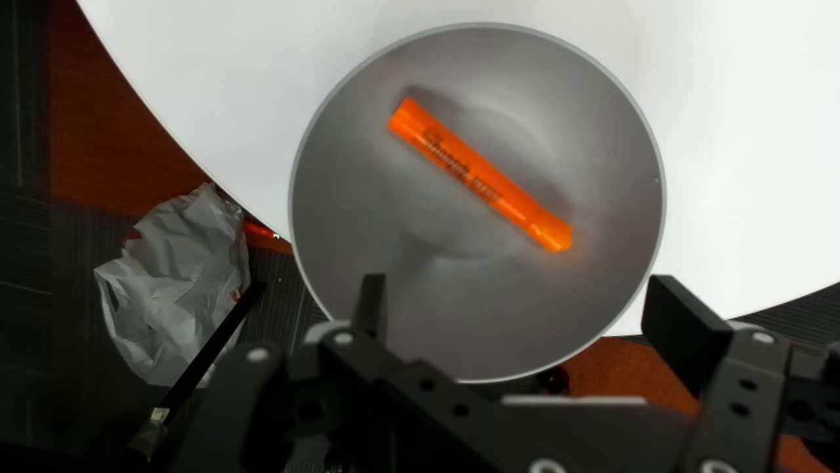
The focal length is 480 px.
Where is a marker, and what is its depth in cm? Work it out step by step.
Pixel: (481, 175)
Opposite edges: (395, 110), (568, 249)
Apparent span = √((568 - 395)² + (249 - 110)²) = 222 px
True span ≈ 12.4 cm
Distance from the camera = focal length · true span / apparent span = 480 · 12.4 / 222 = 26.8 cm
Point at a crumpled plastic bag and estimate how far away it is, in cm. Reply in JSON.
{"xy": [180, 282], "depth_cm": 87.3}
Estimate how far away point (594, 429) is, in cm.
8.9
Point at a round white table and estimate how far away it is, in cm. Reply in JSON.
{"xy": [735, 144], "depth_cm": 27.4}
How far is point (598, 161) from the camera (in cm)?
25.4
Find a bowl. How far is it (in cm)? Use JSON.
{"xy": [348, 217], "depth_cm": 25.1}
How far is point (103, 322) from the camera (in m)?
1.21
